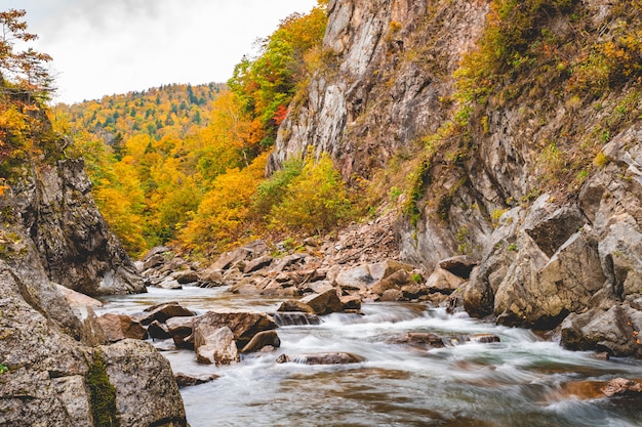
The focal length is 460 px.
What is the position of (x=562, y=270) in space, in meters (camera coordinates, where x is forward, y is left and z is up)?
(8.40, -4.40, -1.05)

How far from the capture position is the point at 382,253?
18.5 m

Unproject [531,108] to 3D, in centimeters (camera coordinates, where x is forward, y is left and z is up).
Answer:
(1215, -555, 278)

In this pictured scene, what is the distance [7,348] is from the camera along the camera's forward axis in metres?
3.13

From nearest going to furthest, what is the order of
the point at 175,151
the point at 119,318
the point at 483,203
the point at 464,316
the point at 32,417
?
the point at 32,417 → the point at 119,318 → the point at 464,316 → the point at 483,203 → the point at 175,151

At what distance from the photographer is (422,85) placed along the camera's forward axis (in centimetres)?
2392

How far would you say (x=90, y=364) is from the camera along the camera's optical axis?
358 cm

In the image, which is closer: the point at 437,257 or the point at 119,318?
the point at 119,318

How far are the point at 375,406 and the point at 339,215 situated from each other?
1787 cm

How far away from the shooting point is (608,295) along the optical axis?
7.59 meters

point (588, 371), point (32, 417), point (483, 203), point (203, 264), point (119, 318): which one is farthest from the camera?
point (203, 264)

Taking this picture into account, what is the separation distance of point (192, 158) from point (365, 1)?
96.2ft

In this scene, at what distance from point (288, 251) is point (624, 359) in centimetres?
1677

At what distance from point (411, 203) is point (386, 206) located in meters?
5.38

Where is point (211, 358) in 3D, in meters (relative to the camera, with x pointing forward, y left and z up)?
(7.91, 1.87, -2.50)

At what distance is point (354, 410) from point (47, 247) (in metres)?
14.8

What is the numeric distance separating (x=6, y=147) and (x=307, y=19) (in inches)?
1202

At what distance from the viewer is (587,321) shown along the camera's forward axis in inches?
308

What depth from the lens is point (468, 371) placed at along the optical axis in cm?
752

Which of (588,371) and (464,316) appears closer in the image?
(588,371)

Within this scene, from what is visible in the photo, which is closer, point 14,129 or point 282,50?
point 14,129

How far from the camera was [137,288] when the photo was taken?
19.8 metres

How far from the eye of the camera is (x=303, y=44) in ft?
128
